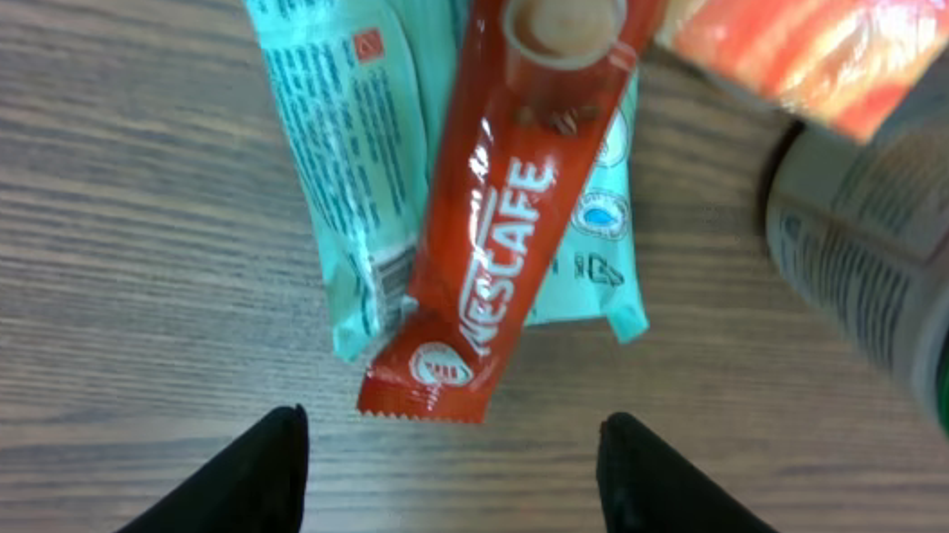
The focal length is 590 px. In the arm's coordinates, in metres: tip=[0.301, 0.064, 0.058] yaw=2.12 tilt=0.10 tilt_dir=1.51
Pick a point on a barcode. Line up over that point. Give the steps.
Barcode: at (393, 267)
Going straight down, the gripper lands at: (443, 308)
Gap right in the picture ~ -0.011 m
Gap up in the picture ~ 0.005 m
Picture right, in the arm's axes = (cos(yaw), sin(yaw)) = (cos(2.12), sin(2.12)) = (-0.522, 0.853)
Picture up, in the arm's axes = (-sin(yaw), cos(yaw)) = (-0.853, -0.522)
Move = gap right * picture right + gap up * picture up = -0.011 * (-0.522, 0.853) + 0.005 * (-0.853, -0.522) = (0.001, -0.012) m
Target = tip + move = (0.301, 0.064) + (0.001, -0.012) = (0.302, 0.052) m
Distance to move = sqrt(0.001**2 + (-0.012)**2) = 0.012 m
Lined up already (within 0.02 m)? 0.012 < 0.02, so yes
